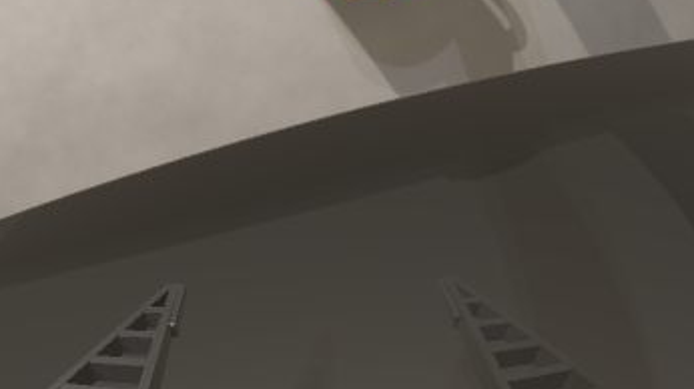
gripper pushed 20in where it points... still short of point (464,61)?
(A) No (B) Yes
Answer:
A
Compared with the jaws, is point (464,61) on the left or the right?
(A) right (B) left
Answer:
A
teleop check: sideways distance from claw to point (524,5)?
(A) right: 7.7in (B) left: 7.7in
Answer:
A
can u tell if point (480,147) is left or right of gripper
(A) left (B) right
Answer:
B
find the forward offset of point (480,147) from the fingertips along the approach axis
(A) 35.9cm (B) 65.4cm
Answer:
A
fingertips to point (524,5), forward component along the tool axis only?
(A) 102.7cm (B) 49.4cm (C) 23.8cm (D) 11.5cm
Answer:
C
